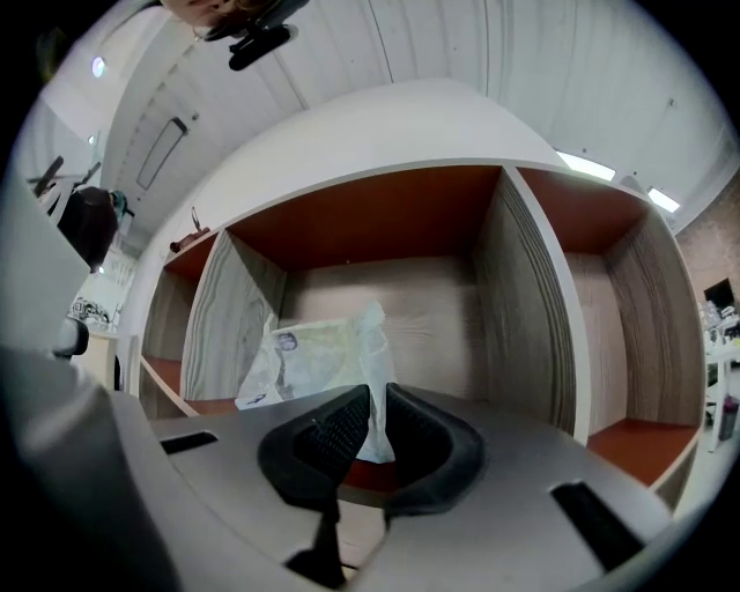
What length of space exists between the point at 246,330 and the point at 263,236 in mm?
124

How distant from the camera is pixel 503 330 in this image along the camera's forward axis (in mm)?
132

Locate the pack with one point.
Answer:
(312,353)

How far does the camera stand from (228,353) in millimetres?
172

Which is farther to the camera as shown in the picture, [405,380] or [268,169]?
[268,169]

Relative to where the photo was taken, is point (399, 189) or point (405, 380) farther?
point (405, 380)

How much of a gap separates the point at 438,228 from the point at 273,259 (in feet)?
0.779

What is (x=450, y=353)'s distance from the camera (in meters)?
0.185

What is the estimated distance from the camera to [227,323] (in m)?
0.175

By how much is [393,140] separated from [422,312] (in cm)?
45.7

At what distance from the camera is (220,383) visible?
0.505ft

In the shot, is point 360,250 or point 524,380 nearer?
point 524,380

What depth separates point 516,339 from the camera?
10.9cm

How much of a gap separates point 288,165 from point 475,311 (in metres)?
0.679

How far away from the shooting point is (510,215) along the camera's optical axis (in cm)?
10.4

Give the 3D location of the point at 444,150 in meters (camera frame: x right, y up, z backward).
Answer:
(0.165, 0.330, -0.306)

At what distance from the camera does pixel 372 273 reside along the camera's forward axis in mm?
246

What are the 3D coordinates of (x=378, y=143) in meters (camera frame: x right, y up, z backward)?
(0.020, 0.407, -0.373)
